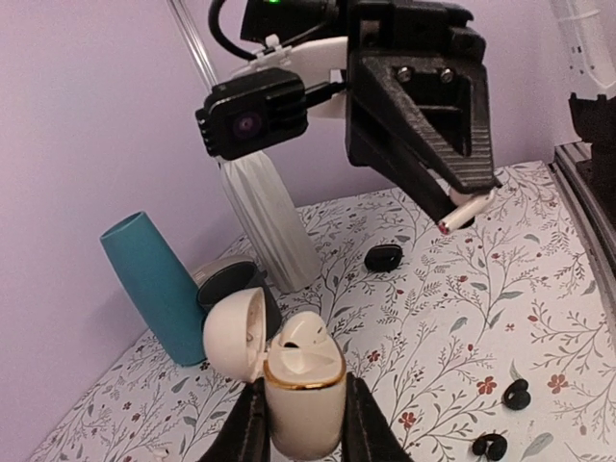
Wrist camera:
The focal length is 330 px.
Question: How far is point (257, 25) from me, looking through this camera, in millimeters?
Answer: Approximately 192 mm

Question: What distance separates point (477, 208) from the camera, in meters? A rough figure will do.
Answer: Approximately 0.11 m

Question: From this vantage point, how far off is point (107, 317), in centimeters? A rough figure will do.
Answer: Approximately 51 cm

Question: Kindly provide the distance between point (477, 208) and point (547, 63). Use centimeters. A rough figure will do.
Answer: Approximately 61 cm

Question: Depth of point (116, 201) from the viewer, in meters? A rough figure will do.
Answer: Approximately 0.57 m

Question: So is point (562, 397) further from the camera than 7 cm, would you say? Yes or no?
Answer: Yes

